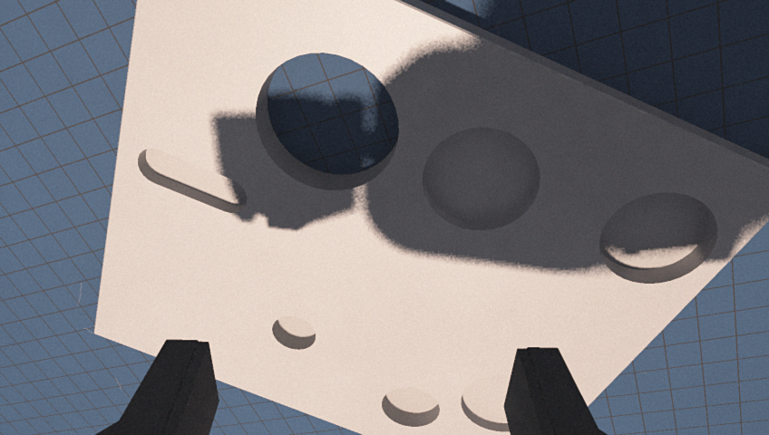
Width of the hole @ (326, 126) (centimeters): 5
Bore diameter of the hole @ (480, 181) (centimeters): 4
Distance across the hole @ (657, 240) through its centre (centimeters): 3
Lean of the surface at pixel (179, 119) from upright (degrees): 90
